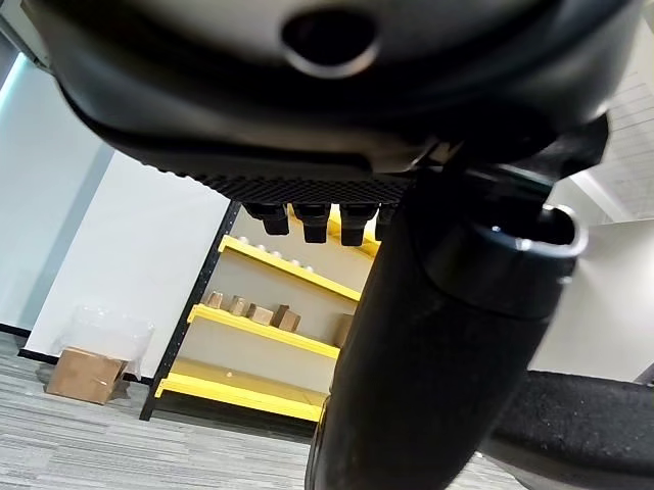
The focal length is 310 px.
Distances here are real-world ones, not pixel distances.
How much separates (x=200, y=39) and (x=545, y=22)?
0.161 feet

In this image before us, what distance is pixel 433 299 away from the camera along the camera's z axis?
0.063 metres

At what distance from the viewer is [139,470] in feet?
3.241

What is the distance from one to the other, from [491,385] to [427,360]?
0.014 m

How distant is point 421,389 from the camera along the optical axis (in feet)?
0.223

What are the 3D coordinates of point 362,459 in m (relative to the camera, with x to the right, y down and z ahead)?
(0.006, 0.048, 0.077)

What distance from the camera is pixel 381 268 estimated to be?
0.073m

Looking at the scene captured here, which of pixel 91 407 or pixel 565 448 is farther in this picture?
pixel 91 407

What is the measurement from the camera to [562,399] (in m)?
0.097

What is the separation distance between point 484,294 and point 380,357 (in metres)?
0.027

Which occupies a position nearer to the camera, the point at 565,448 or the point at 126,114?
the point at 126,114

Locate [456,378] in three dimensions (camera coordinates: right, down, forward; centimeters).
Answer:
(2.5, 2.4, 6.6)

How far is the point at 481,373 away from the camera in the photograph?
6.5cm

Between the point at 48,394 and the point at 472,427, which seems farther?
the point at 48,394

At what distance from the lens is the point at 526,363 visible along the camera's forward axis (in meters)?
0.065

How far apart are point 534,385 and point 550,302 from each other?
0.206 ft

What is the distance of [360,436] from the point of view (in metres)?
0.076

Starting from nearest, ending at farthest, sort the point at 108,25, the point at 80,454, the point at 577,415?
the point at 108,25 → the point at 577,415 → the point at 80,454

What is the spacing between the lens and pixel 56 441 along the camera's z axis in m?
0.962

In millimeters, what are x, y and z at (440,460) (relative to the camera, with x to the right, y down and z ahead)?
(25, 47, 74)

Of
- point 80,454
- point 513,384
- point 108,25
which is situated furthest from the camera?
point 80,454

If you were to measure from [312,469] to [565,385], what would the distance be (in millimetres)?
87

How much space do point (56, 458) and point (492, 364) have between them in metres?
1.306
